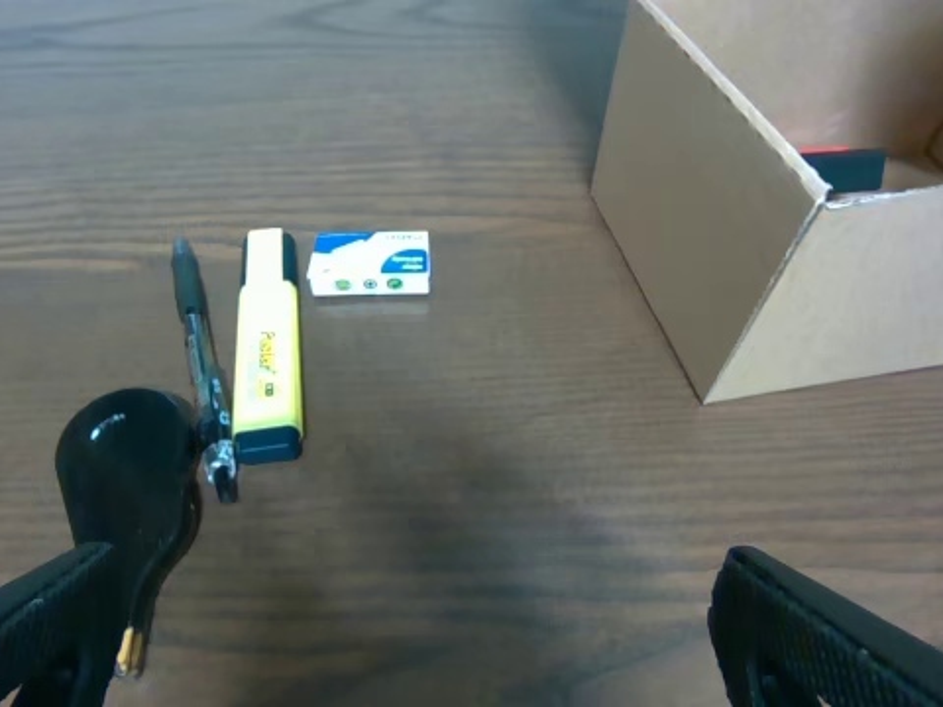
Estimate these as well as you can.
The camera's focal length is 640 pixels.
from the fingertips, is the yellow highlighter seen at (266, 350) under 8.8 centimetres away No
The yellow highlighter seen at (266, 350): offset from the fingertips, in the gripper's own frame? Left 5.8 centimetres / down 3.7 centimetres / forward 15.5 centimetres
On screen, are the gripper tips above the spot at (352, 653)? Yes
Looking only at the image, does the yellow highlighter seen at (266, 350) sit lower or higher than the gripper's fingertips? Higher
